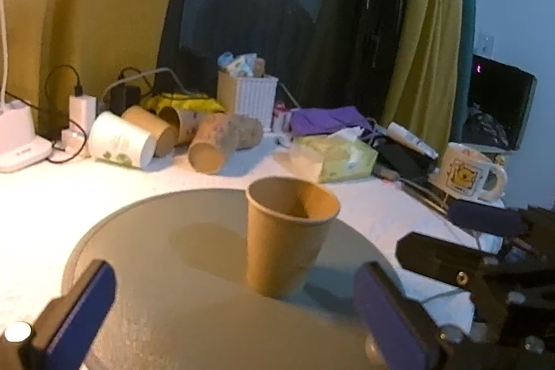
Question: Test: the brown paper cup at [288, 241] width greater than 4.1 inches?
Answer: nope

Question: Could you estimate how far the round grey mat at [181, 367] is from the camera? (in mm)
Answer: 185 millimetres

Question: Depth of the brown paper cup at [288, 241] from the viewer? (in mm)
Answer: 225 millimetres

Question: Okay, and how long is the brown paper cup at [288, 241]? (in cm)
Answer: 9.6 centimetres

